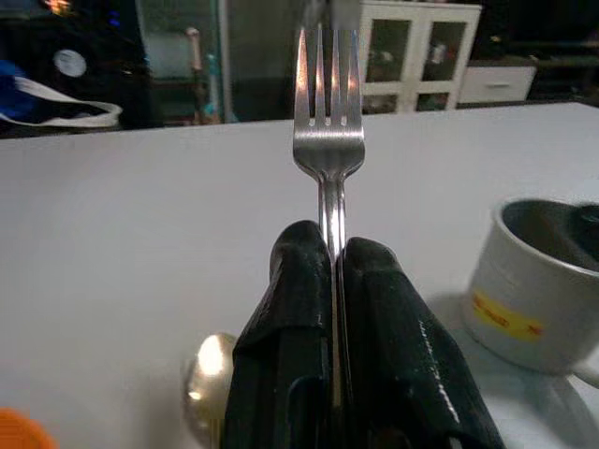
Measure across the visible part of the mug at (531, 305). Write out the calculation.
True size ≈ 10.6 cm
Edges: (531, 198), (531, 369)
Apparent size = 369 - 198 = 171 px
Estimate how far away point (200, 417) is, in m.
0.190
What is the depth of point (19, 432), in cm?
17.1
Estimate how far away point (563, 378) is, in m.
0.225
